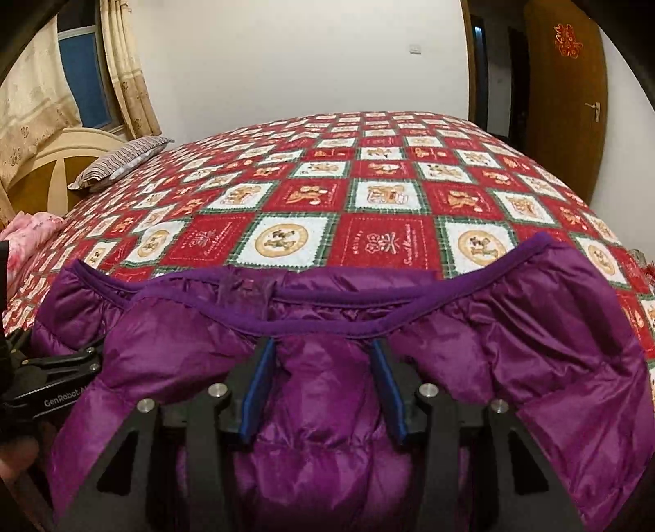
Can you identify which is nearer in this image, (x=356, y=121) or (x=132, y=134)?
(x=356, y=121)

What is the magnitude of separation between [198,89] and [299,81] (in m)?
0.870

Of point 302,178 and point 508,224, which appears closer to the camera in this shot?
point 508,224

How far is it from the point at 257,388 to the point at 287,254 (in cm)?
16.1

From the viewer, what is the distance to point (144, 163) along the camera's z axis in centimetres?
101.6

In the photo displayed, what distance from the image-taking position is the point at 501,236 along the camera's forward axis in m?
0.206

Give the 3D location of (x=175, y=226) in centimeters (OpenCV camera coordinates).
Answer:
(-20.2, -7.5, 30.3)

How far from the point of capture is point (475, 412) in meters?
0.060

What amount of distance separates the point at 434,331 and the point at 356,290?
0.048 m

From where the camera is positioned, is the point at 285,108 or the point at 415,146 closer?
the point at 415,146

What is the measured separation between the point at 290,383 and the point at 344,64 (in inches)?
80.89

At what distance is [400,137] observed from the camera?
1.639 feet

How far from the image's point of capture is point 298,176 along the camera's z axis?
355 mm

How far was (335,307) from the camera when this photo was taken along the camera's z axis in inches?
5.21

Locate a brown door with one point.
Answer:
[574, 98]

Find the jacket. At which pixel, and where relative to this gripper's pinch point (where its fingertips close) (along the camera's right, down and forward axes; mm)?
(324, 392), offset (1, 8, -36)

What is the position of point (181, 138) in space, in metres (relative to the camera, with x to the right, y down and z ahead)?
(-1.222, -1.238, 1.708)

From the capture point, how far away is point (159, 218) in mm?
364

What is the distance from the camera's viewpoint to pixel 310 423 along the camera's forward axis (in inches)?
3.20
